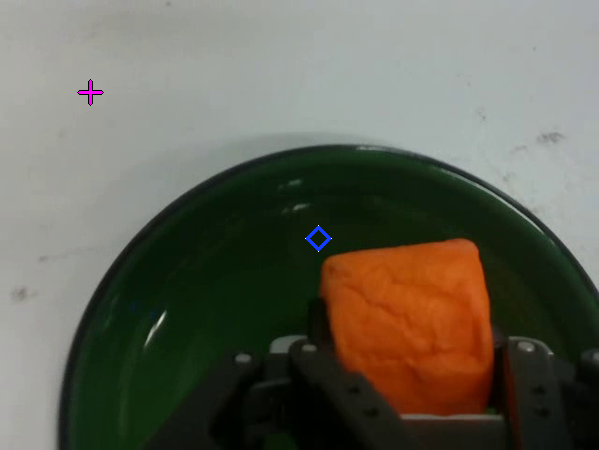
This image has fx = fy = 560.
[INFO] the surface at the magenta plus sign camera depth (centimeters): 27.7
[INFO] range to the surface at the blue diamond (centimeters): 25.4
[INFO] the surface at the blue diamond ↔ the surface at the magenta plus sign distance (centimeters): 13.3
